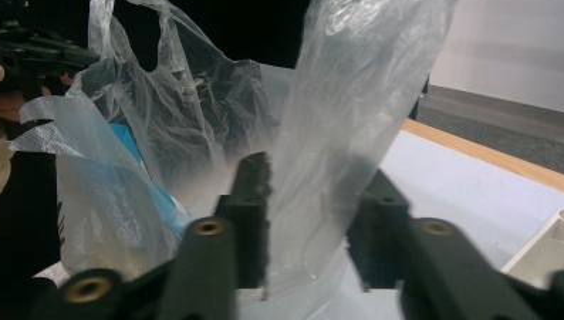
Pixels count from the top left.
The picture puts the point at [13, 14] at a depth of 28.1 cm.
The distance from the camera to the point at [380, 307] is 32.8 cm.
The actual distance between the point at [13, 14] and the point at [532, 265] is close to 53.4 cm.
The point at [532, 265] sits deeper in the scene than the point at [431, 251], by 22.7 cm.
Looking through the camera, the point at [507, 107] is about 159.7 cm away.
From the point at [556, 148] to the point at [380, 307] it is 151.5 cm.
